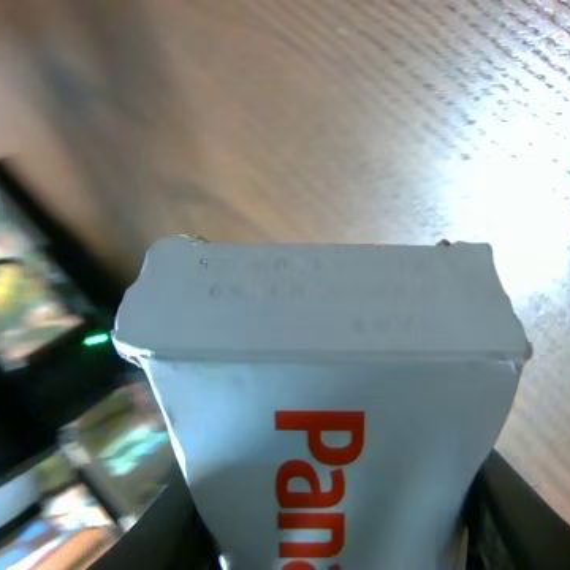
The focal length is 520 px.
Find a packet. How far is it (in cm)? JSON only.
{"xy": [328, 355], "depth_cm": 5.7}
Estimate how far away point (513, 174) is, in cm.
13.0
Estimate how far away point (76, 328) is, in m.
0.412
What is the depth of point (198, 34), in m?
0.182
